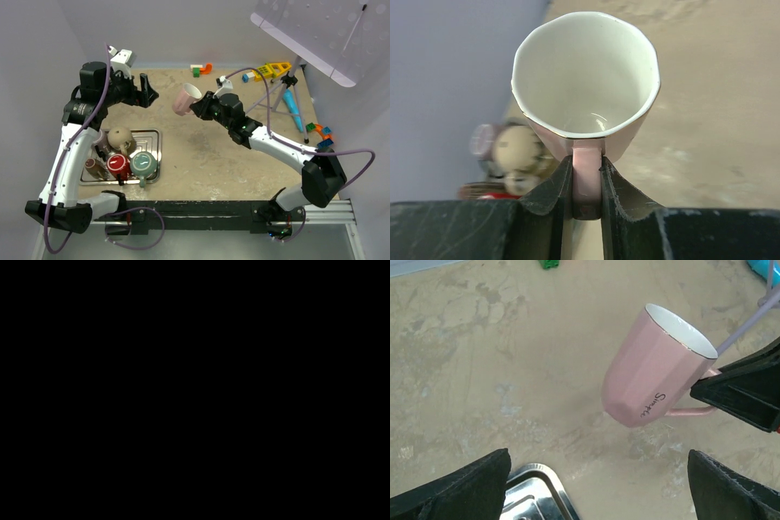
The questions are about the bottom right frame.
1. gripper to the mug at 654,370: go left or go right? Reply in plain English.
That's right.
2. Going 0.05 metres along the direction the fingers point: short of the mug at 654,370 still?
yes
